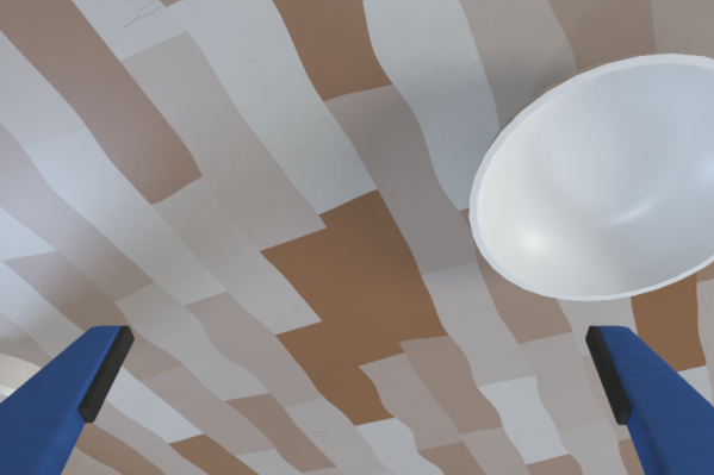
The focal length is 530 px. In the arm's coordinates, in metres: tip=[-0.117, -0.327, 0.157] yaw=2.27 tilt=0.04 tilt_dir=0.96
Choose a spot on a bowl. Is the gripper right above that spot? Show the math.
Bowl: pixel (622, 177)
Spot straight below the gripper: (368, 107)
Offset right in the image ≈ 0.105 m
Offset up in the image ≈ -0.032 m
Image right, in the arm's axes = (cos(yaw), sin(yaw)) = (cos(2.27), sin(2.27)) = (-0.644, 0.765)
Image up, in the arm's axes = (-sin(yaw), cos(yaw)) = (-0.765, -0.644)
Move = offset right × image right + offset up × image up = 0.105 × (-0.644, 0.765) + (-0.032) × (-0.765, -0.644) = (-0.043, 0.101) m
Target = tip + move = (-0.117, -0.327) + (-0.043, 0.101) = (-0.160, -0.226) m
Length of the move = √((-0.043)² + 0.101²) = 0.110 m
Lined up (within 0.02 m)? 0.110 ≥ 0.02, so no
